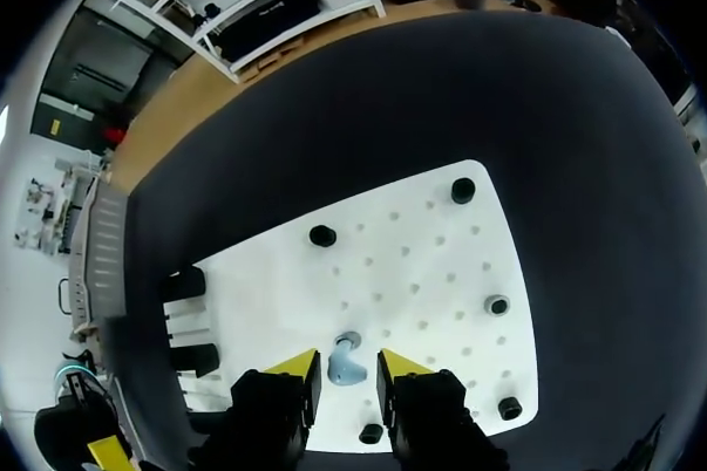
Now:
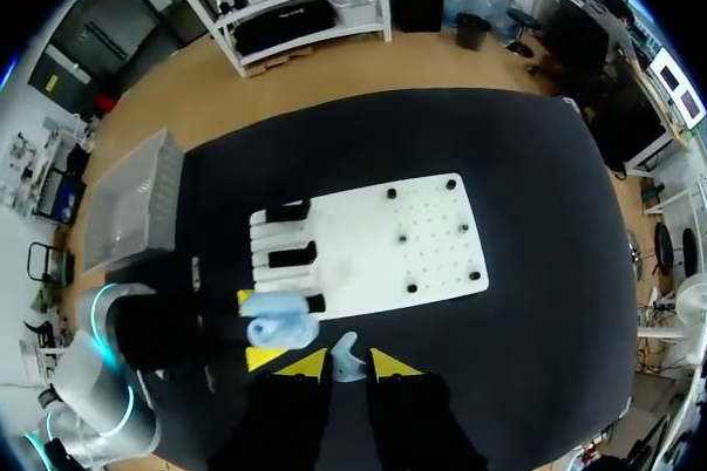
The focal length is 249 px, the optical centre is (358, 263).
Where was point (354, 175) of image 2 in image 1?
[266, 202]
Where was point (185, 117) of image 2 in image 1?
hidden
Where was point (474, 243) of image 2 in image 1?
[515, 332]
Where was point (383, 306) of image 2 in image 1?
[328, 444]
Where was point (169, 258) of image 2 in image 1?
[124, 323]
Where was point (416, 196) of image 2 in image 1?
[379, 231]
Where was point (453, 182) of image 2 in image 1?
[462, 186]
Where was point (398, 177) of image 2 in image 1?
[341, 192]
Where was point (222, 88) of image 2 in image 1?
[219, 98]
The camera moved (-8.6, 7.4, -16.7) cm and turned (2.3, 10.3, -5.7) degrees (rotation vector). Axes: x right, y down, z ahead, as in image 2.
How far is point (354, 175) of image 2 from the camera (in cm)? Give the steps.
In image 1: (266, 202)
Lens distortion: small
Corrected for the turn = (266, 202) rotated by (-2.3, -10.3, 5.7) degrees = (219, 196)
Parallax in x = 219 - 354 = -135 px
Pixels from centre = 219 - 358 = -139 px
Depth = (focal length · move right - pixels from centre · move ahead) / parallax = (249 · (-8.6) - (-139) · (-16.7)) / (-135) = (-2141.4 - 2321.3) / (-135) = -4462.7 / (-135) = 33.1 cm
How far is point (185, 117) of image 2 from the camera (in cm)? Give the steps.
In image 1: hidden, so can't triangulate
Depth by eye ≈ 139.4 cm
